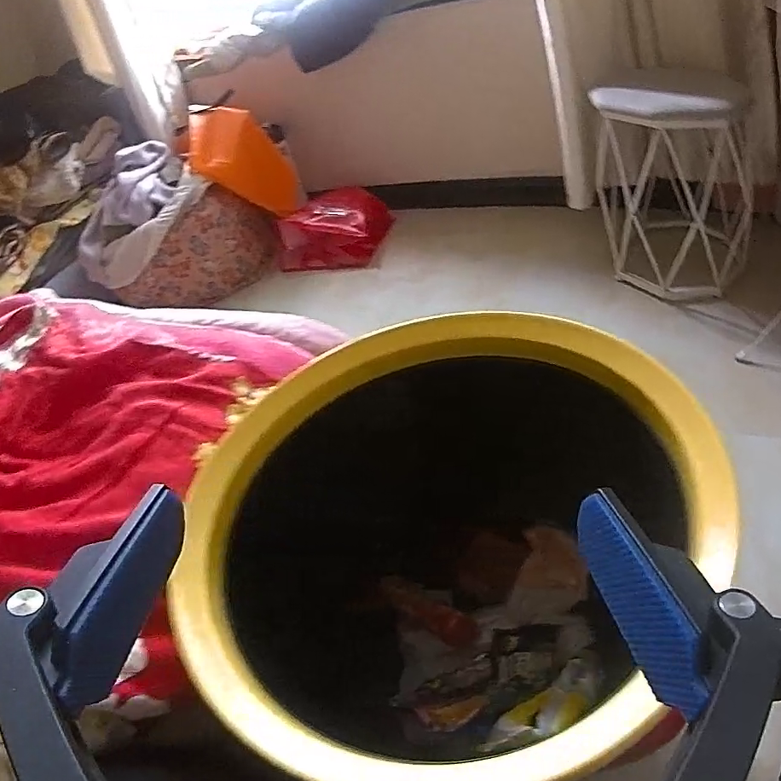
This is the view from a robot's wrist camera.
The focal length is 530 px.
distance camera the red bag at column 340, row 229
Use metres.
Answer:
It's about 1.541 metres away.
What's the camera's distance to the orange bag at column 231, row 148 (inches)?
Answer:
It's 58.3 inches away.
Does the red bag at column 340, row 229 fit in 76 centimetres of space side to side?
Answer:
yes
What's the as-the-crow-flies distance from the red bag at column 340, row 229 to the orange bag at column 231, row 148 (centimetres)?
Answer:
That's roughly 43.1 centimetres.
